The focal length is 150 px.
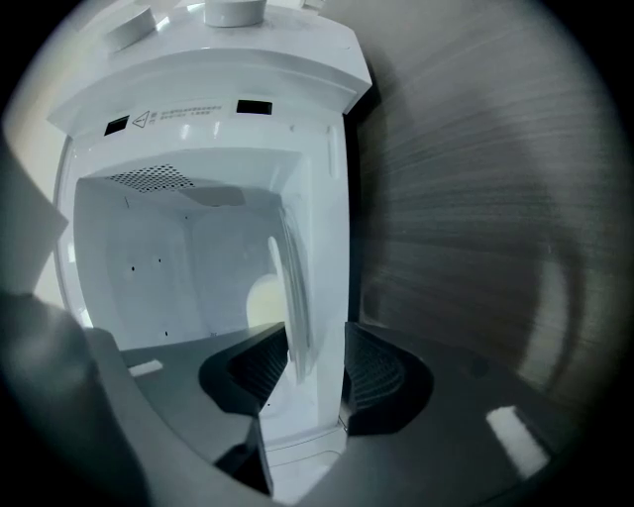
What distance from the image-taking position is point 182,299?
0.720ft

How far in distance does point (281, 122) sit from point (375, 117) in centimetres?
7.0

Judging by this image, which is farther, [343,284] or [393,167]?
[343,284]

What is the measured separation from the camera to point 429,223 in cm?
6.7

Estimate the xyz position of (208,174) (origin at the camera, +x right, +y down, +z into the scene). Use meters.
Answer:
(-0.090, -0.064, 0.100)

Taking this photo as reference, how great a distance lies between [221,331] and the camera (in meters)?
0.292

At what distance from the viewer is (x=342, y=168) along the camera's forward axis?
0.098 meters

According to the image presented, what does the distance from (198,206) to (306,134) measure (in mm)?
223

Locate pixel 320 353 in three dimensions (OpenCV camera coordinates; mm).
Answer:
(3, 83, 109)

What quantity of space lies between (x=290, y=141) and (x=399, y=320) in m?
0.137

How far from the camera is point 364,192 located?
11.0 centimetres

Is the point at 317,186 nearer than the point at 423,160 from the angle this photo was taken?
No

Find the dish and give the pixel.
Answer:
(293, 297)

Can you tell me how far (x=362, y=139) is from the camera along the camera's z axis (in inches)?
4.04

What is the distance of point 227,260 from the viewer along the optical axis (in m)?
0.277

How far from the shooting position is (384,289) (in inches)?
3.87

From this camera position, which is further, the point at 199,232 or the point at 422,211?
the point at 199,232

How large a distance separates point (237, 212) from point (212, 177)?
162mm
